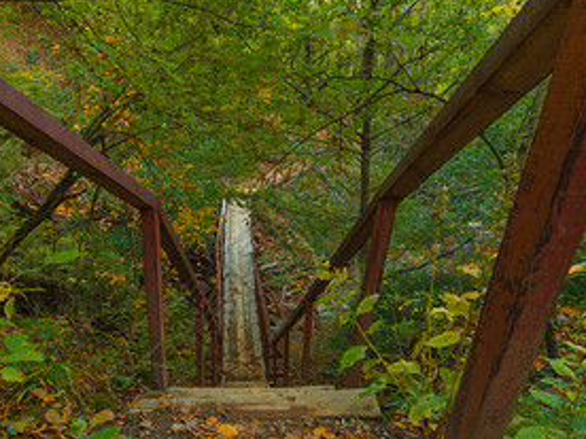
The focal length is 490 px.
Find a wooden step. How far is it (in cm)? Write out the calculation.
Position in the image: (272, 401)
Opposite edges: (145, 397), (376, 404)
Size in the image = sqrt((376 - 145)^2 + (404 - 397)^2) = 231 px
Actual size: about 102.1 cm
Depth = focal length * actual size / size in the image = 490 * 102.1 / 231 = 216.6 cm
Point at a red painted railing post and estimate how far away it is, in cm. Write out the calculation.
Position in the image: (372, 278)
Opposite edges: (349, 387), (389, 200)
Size in the image = sqrt((389 - 349)^2 + (387 - 200)^2) = 191 px
Actual size: about 80.1 cm
Depth = focal length * actual size / size in the image = 490 * 80.1 / 191 = 205.5 cm
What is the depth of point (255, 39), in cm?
289.9
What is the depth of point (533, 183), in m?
1.040
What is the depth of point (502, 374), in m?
1.143
